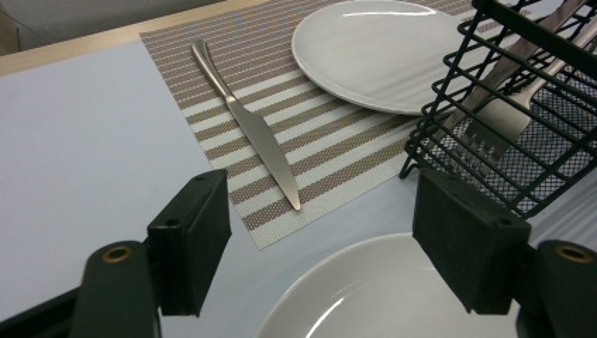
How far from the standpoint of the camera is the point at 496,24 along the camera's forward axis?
0.370 metres

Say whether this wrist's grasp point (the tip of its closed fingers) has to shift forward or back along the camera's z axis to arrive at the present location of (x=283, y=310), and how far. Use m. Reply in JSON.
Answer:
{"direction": "forward", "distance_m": 0.034}

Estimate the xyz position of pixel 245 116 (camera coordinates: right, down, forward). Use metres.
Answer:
(-0.044, -0.046, 0.259)

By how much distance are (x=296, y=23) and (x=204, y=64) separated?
0.429ft

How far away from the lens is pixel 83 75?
0.300m

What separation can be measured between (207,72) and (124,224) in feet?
0.539

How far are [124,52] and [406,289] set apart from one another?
1.145 ft

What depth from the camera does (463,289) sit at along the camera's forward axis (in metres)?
0.075

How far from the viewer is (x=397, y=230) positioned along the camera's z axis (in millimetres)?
201

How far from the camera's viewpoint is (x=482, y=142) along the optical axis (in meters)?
0.166

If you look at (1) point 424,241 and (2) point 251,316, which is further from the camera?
(2) point 251,316

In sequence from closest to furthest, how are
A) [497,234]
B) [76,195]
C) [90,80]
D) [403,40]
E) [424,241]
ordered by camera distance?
[497,234]
[424,241]
[76,195]
[90,80]
[403,40]

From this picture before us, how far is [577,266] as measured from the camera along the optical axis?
5.8 cm

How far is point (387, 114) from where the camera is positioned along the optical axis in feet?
0.879

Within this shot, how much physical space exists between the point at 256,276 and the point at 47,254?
132mm

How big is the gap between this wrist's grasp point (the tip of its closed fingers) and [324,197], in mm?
103

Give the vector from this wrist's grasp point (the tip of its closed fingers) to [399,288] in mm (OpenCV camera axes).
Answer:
(46, 57, 52)

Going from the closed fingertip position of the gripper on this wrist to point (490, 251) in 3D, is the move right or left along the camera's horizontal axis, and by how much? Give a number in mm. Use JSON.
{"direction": "right", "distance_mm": 33}

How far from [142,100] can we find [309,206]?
185 mm

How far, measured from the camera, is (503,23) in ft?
0.412

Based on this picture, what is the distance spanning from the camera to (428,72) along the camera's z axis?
0.298m

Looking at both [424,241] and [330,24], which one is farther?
[330,24]

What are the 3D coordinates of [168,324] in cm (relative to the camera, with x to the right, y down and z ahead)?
(-7.0, 8.4, 16.4)

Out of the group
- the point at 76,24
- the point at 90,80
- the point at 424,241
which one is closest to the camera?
the point at 424,241

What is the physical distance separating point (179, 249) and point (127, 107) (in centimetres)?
25.2

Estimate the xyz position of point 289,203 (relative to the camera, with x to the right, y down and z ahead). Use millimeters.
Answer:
(-6, 23, 212)

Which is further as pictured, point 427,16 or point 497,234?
point 427,16
